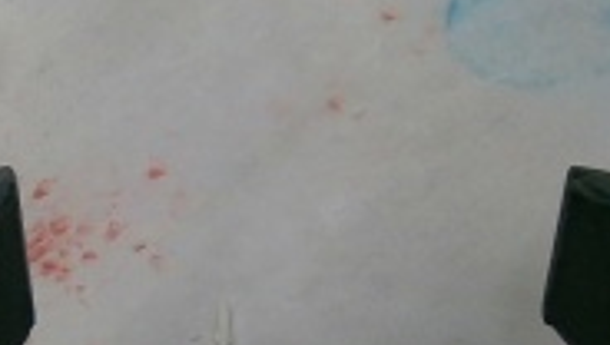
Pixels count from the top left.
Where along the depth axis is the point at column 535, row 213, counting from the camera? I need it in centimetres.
14.2 cm
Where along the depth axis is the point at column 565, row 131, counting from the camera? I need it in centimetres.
15.2 cm
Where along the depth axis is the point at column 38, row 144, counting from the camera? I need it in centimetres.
19.3 cm
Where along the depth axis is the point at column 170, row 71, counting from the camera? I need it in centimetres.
19.6 cm
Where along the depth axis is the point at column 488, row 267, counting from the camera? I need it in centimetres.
13.8 cm
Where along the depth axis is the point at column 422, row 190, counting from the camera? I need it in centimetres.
15.2 cm
